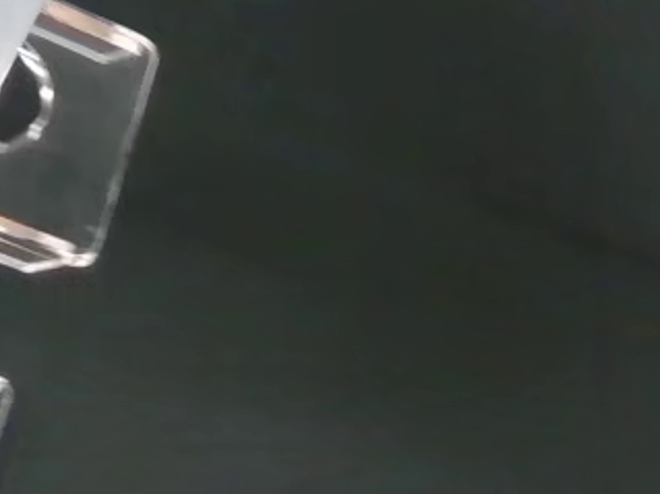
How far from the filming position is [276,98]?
23.89 inches

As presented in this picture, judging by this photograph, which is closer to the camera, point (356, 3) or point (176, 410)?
point (176, 410)

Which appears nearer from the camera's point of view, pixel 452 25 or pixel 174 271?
pixel 174 271

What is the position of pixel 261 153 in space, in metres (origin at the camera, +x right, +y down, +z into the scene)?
(-0.031, -0.043, 0.579)

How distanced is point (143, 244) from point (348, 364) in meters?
0.098

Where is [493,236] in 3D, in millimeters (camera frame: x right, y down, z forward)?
(79, -5, 612)

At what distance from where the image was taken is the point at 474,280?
0.588 meters

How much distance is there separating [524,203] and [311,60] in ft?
0.419

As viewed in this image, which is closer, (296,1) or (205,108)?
(205,108)

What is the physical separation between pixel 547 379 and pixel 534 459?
46 millimetres

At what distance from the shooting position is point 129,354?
0.482 meters

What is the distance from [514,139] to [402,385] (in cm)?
18.7

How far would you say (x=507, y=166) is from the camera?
649 mm

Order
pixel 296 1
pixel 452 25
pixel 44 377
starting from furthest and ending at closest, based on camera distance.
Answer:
1. pixel 452 25
2. pixel 296 1
3. pixel 44 377

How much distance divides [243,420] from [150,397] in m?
0.038

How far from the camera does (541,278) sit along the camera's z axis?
0.608 metres

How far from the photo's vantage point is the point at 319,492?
18.90 inches

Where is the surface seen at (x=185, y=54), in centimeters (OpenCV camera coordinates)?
(-6.8, -9.0, 59.8)

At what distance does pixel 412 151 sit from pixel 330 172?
2.12 inches

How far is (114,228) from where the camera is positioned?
1.694 ft

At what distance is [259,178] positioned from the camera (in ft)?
1.867

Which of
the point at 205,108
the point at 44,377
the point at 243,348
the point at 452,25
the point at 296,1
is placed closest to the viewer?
the point at 44,377

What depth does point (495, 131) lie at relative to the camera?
661 millimetres
